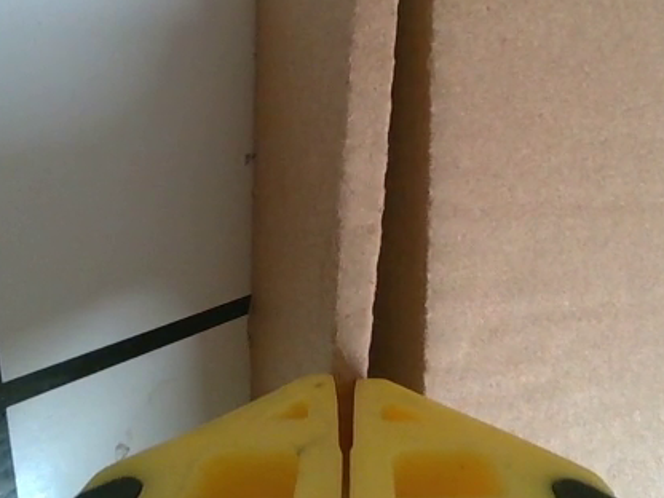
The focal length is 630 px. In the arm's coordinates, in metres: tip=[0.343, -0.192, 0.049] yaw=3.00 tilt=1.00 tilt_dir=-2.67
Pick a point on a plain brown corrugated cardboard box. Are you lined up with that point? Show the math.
Plain brown corrugated cardboard box: pixel (612, 246)
Spot straight below the gripper: (164, 367)
Error right in the picture ≈ 0.049 m
Error up in the picture ≈ 0.024 m
Picture right, in the arm's axes = (cos(yaw), sin(yaw)) = (cos(3.00), sin(3.00)) = (-0.990, 0.141)
Picture up, in the arm's axes = (-sin(yaw), cos(yaw)) = (-0.141, -0.990)
Move = error right × picture right + error up × picture up = 0.049 × (-0.990, 0.141) + 0.024 × (-0.141, -0.990) = (-0.052, -0.017) m
Goal = tip + move = (0.343, -0.192) + (-0.052, -0.017) = (0.291, -0.209) m
Distance to move = √((-0.052)² + (-0.017)²) = 0.055 m
Lined up (within 0.02 m)? 0.055 ≥ 0.02, so no
